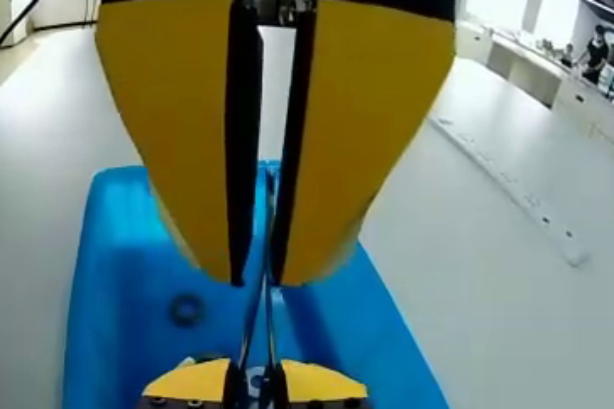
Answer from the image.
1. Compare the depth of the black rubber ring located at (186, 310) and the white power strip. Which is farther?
The white power strip
